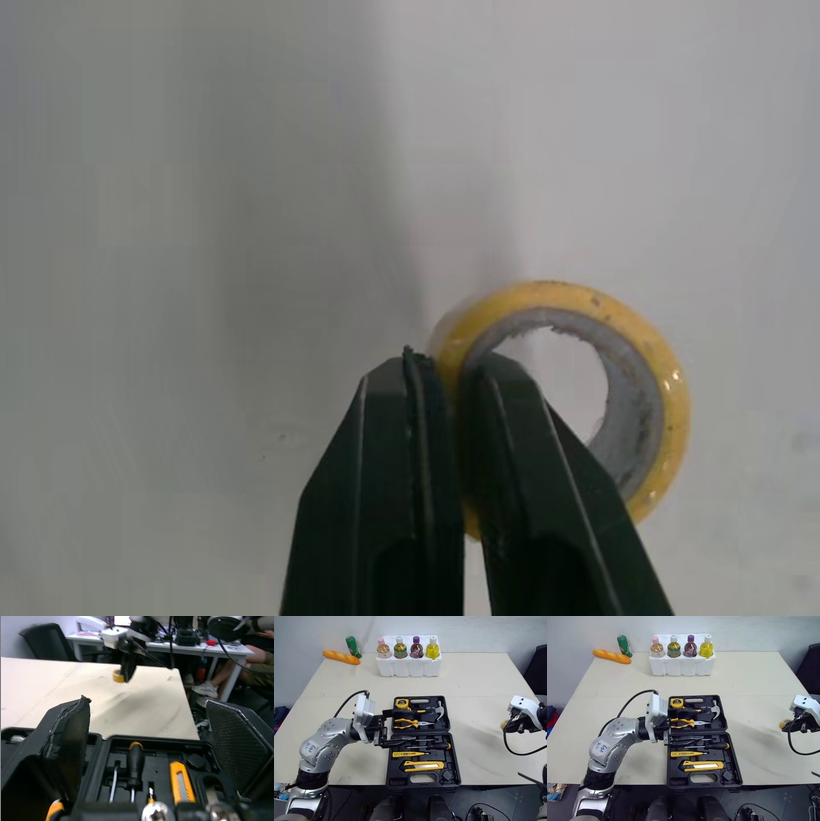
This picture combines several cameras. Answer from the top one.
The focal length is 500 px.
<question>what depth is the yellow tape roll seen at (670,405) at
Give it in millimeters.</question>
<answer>86 millimeters</answer>
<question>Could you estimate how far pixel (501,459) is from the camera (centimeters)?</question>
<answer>6.6 centimeters</answer>
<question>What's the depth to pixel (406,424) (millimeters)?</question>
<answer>69 millimeters</answer>
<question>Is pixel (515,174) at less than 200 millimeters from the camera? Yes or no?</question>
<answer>yes</answer>
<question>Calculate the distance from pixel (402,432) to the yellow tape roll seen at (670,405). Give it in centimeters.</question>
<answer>4.9 centimeters</answer>
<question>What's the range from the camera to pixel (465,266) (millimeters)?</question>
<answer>135 millimeters</answer>
